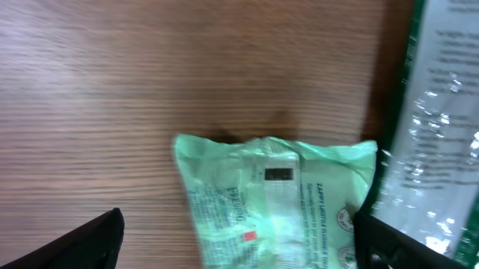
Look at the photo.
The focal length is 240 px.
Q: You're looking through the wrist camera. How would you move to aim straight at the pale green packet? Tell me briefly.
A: Correction is 1.7 cm right and 0.8 cm up.
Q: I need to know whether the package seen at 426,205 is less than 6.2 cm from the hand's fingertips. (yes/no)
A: no
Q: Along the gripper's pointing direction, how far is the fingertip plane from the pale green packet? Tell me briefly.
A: 1.0 cm ahead.
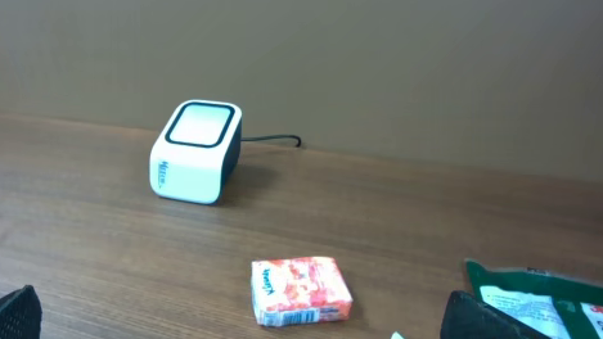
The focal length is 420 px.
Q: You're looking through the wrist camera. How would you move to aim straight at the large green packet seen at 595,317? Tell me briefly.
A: Correction is 27.4 cm right and 17.5 cm down.
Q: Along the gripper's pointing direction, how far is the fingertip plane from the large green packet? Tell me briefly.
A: 17.1 cm ahead.
